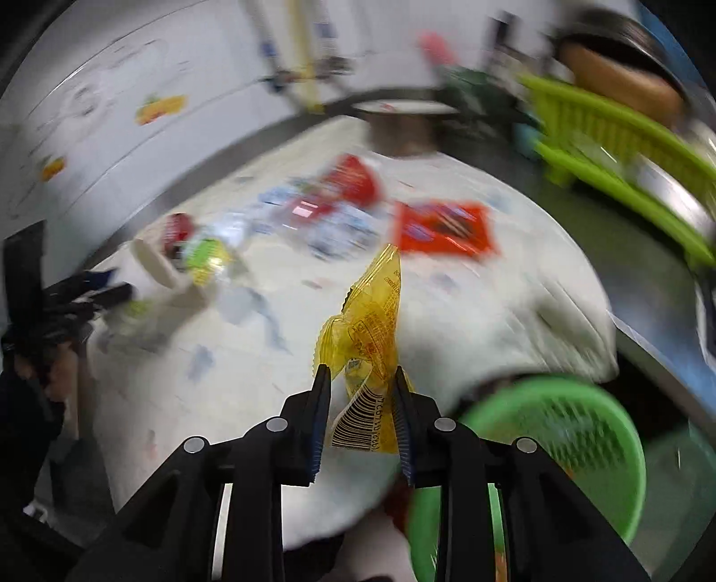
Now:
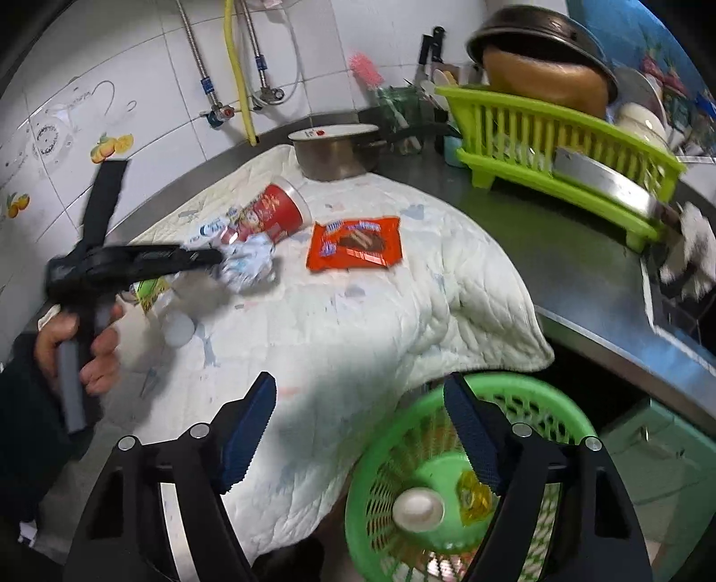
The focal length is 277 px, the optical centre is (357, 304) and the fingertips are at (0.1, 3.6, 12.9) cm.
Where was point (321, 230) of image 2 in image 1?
[407, 210]
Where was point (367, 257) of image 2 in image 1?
[457, 245]
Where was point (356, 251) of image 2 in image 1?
[446, 238]
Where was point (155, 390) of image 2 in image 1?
[208, 373]
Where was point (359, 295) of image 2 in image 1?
[447, 285]
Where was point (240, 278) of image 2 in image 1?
[317, 253]
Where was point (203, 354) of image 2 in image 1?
[268, 335]
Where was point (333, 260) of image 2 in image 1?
[418, 244]
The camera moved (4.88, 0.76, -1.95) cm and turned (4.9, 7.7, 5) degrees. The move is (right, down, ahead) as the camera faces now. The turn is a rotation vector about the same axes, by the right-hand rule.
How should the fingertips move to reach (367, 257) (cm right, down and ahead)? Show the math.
In image 1: (457, 245)
Lens distortion: too large to triangulate
Depth ≈ 28.7 cm
Right of the camera = (x − centre x) × depth ÷ focal length = (367 − 357) × 28.7 ÷ 277 = 1.0 cm
Down from the camera = (y − centre y) × depth ÷ focal length = (257 − 304) × 28.7 ÷ 277 = -4.9 cm
From the fingertips = (right, down, depth) − fingertips = (1.0, -4.9, 28.7) − (0.1, 3.6, 12.9) = (0.9, -8.5, 15.8) cm
Would closing now pinch that exact spot? no
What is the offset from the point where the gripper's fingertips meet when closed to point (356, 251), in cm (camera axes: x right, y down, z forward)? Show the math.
In image 1: (446, 238)
Lens distortion: too large to triangulate
Depth ≈ 28.9 cm
Right of the camera = (x − centre x) × depth ÷ focal length = (356 − 357) × 28.9 ÷ 277 = -0.1 cm
Down from the camera = (y − centre y) × depth ÷ focal length = (251 − 304) × 28.9 ÷ 277 = -5.5 cm
From the fingertips = (right, down, depth) − fingertips = (-0.1, -5.5, 28.9) − (0.1, 3.6, 12.9) = (-0.2, -9.1, 16.0) cm
Would closing now pinch that exact spot? no
